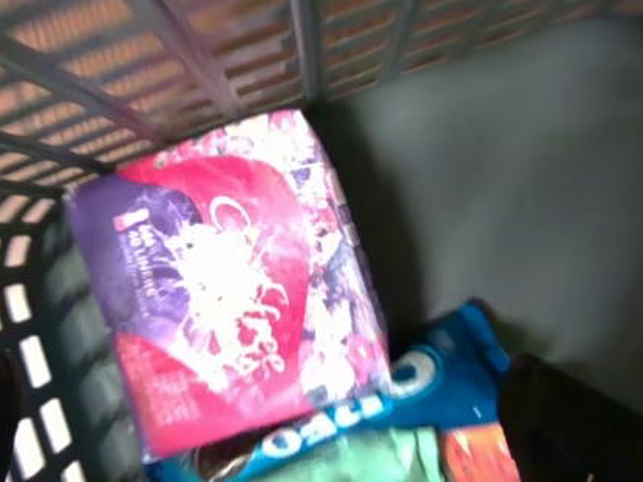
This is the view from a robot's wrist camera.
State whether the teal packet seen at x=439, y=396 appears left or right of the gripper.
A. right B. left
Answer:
A
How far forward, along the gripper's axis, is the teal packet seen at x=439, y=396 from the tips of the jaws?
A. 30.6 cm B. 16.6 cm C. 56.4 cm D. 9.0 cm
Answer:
D
